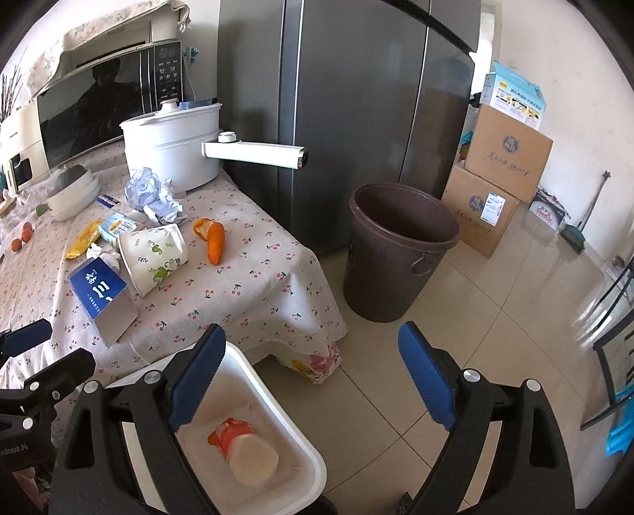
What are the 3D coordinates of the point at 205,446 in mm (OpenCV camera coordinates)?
(-207, 357, 339)

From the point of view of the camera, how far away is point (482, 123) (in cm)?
65.5

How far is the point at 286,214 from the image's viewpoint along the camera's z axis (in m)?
0.593

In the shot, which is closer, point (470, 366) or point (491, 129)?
point (470, 366)

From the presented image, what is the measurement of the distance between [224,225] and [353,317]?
0.417 meters

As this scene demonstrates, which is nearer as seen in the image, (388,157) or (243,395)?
(243,395)

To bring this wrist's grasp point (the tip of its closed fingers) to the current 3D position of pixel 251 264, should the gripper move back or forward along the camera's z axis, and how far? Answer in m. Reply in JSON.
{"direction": "forward", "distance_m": 0.174}

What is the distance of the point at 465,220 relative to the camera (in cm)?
89.9

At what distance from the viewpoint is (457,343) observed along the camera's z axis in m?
0.576

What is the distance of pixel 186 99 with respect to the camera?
0.506m

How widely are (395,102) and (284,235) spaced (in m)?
0.498

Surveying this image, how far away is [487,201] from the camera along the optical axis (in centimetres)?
78.3

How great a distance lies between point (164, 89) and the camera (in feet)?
1.434

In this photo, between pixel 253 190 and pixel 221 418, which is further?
pixel 253 190

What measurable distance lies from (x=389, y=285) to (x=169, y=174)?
0.514 m

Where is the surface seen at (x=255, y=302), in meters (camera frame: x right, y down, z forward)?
(-0.069, 0.049, 0.287)

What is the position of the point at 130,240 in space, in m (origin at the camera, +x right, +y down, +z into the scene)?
(-0.216, -0.025, 0.231)

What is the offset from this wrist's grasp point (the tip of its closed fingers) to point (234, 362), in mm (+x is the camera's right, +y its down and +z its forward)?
(-97, 87, 144)

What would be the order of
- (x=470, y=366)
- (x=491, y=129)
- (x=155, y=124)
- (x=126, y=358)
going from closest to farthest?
1. (x=126, y=358)
2. (x=155, y=124)
3. (x=470, y=366)
4. (x=491, y=129)

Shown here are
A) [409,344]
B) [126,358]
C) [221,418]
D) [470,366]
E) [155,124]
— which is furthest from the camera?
[470,366]

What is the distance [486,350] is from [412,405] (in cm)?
31.2

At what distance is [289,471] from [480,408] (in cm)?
39.2

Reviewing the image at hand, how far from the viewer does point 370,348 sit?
1.851 feet

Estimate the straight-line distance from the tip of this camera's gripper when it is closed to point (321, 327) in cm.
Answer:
23.5

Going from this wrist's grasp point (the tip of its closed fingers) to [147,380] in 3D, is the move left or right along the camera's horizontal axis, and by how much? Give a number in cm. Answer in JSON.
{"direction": "left", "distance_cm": 5.7}

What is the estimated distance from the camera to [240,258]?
30.9 cm

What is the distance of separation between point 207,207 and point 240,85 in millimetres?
439
